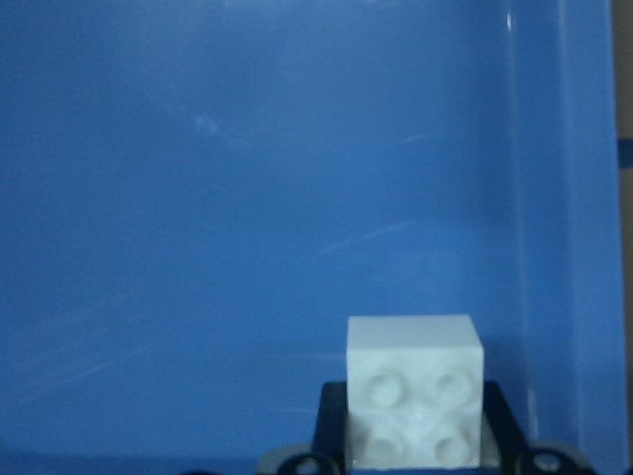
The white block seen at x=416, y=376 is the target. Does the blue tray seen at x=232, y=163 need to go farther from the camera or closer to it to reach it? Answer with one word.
closer
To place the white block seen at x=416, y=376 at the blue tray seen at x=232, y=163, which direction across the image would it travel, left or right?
left
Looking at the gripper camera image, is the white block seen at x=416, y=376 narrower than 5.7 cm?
yep
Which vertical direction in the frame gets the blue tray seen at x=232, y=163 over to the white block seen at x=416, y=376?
down
